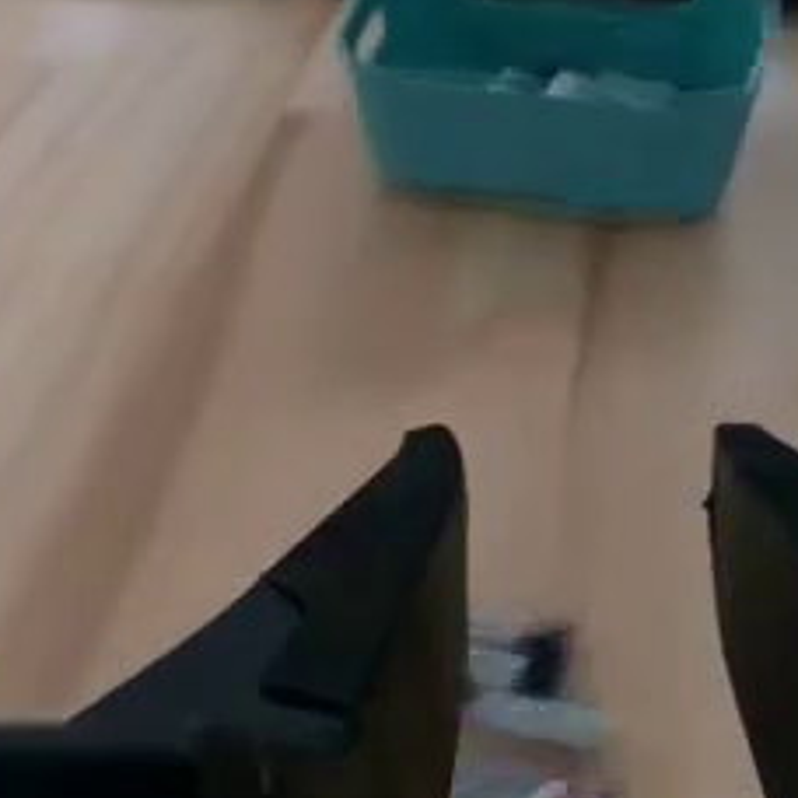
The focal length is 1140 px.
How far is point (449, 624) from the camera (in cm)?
8.7
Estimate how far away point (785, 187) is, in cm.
43.7
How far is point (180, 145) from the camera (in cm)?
46.6
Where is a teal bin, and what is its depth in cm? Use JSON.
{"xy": [614, 152], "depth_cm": 39.5}
